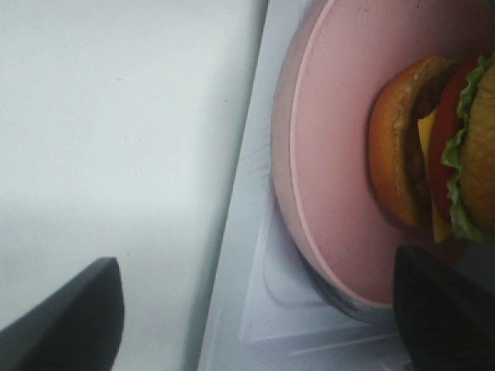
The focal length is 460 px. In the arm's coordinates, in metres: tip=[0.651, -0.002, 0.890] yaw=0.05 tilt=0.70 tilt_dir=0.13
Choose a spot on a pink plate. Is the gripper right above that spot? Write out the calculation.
Pink plate: pixel (345, 125)
Going straight down, the gripper lands at: (62, 169)
Error right in the image ≈ 0.151 m
Error up in the image ≈ 0.009 m
Image right, in the arm's axes = (cos(yaw), sin(yaw)) = (cos(0.05), sin(0.05)) = (0.999, 0.050)
Image up, in the arm's axes = (-sin(yaw), cos(yaw)) = (-0.050, 0.999)
Move = error right × image right + error up × image up = 0.151 × (0.999, 0.050) + 0.009 × (-0.050, 0.999) = (0.150, 0.017) m
Target = tip + move = (0.651, -0.002) + (0.150, 0.017) = (0.801, 0.015) m
Length of the move = √(0.150² + 0.017²) = 0.151 m
Lined up (within 0.02 m)? 0.151 ≥ 0.02, so no
